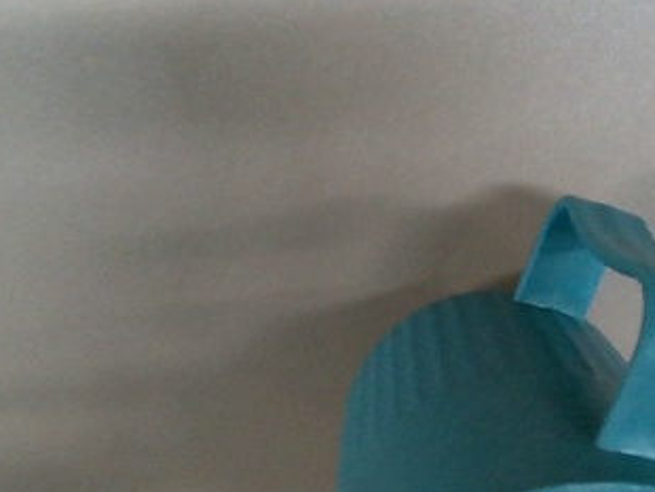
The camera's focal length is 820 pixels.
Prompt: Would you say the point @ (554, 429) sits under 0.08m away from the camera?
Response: no

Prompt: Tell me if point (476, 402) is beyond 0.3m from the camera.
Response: no

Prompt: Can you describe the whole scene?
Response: Most of the view is a plain greyish-beige surface crossed by soft, blurry shadows. In the lower right is part of a teal object with a rounded, ridged edge and a strap-like loop, cut off by the edges of the photo.

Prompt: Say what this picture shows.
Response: A teal plastic object with ridges and a raised loop sits in front of a plain greyish-beige surface with soft shadows.

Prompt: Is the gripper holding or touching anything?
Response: No gripper can be clearly made out, so I can't tell whether it is holding or touching anything.

